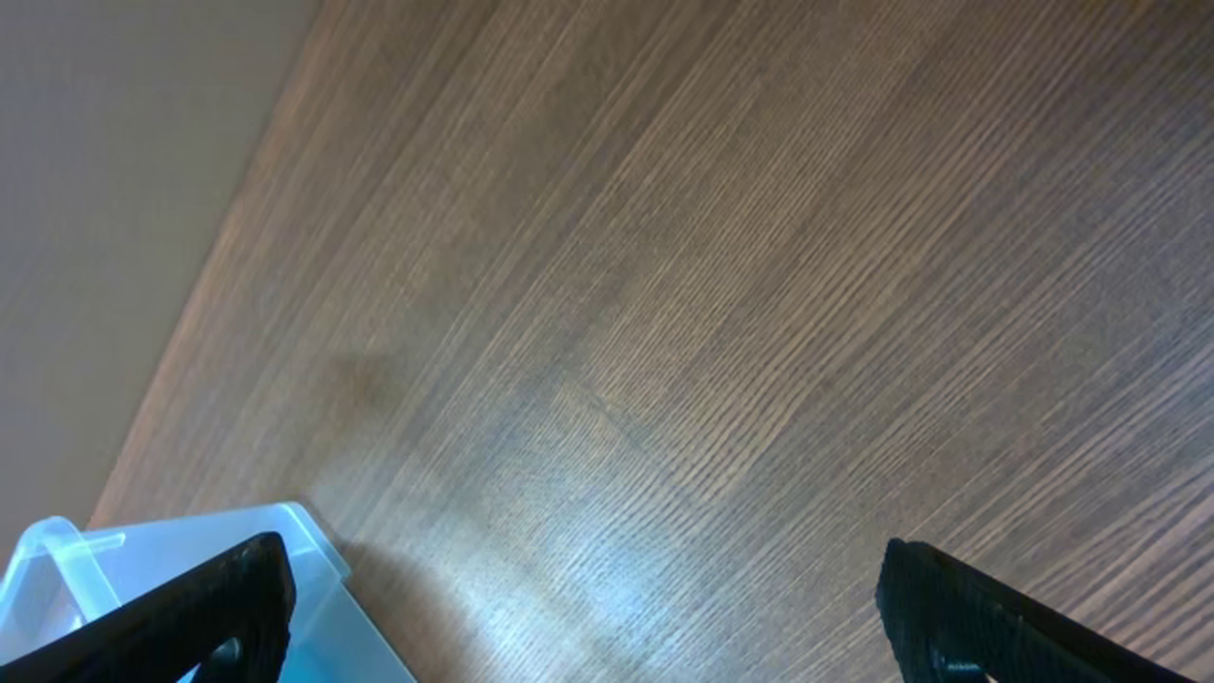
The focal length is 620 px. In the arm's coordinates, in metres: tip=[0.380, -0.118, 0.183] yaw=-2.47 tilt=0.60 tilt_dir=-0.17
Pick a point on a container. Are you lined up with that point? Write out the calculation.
Container: at (78, 572)
Going straight down, the gripper lands at: (787, 423)
Gap right in the image ≈ -0.301 m
Gap up in the image ≈ -0.074 m
Image right, in the arm's axes = (cos(yaw), sin(yaw)) = (cos(-2.47), sin(-2.47)) = (-0.783, -0.622)
Image up, in the arm's axes = (-sin(yaw), cos(yaw)) = (0.622, -0.783)
Move = gap right * image right + gap up * image up = -0.301 * (-0.783, -0.622) + (-0.074) * (0.622, -0.783) = (0.190, 0.245) m
Goal = tip + move = (0.380, -0.118) + (0.190, 0.245) = (0.570, 0.127) m
Length of the move = sqrt(0.190^2 + 0.245^2) = 0.310 m
Lined up (within 0.02 m)? 0.310 >= 0.02, so no
